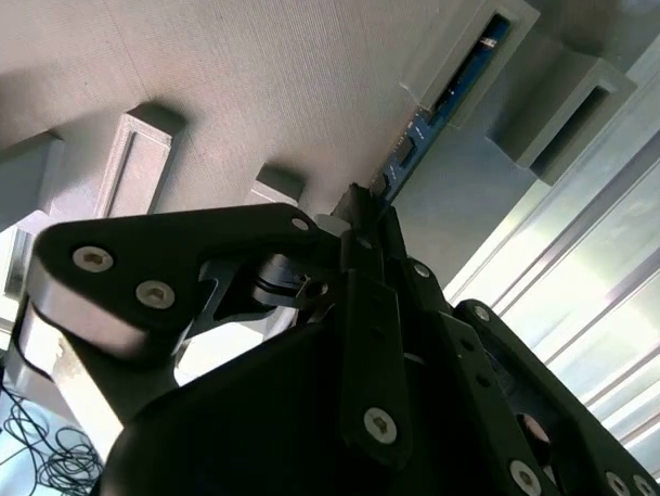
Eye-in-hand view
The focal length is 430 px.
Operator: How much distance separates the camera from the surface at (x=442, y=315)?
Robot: 4.1 in
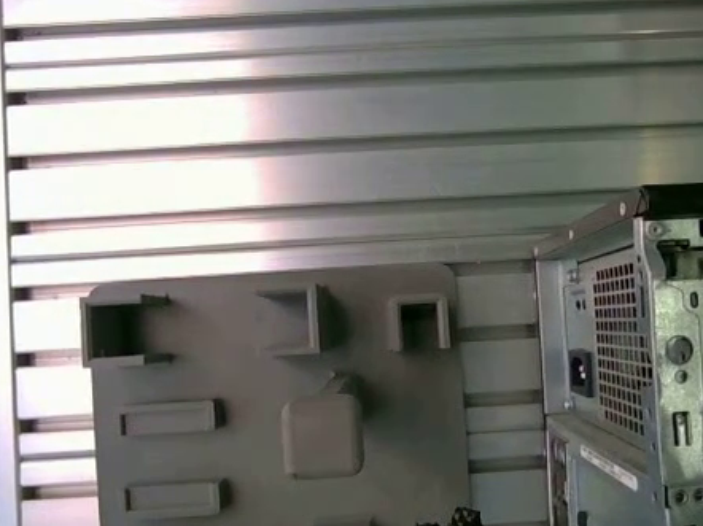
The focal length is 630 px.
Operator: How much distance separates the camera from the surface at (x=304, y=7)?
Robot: 15.8 in
